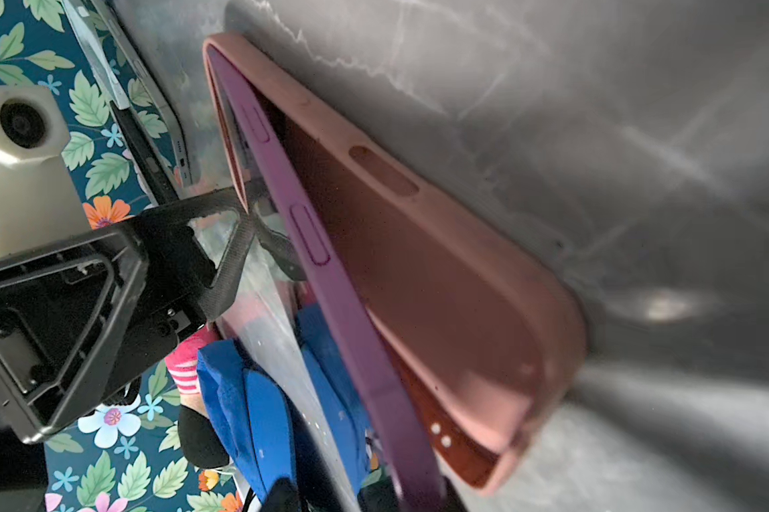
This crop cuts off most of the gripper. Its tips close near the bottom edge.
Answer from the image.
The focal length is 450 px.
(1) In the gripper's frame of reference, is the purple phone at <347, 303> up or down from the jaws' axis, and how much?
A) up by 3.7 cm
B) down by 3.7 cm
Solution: A
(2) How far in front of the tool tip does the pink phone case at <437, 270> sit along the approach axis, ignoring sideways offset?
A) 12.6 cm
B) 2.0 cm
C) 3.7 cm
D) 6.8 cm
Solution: B
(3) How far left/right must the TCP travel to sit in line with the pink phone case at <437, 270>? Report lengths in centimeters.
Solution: Right by 1.8 cm.
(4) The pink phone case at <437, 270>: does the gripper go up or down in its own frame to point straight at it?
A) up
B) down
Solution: A
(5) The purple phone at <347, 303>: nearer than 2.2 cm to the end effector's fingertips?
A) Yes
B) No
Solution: B
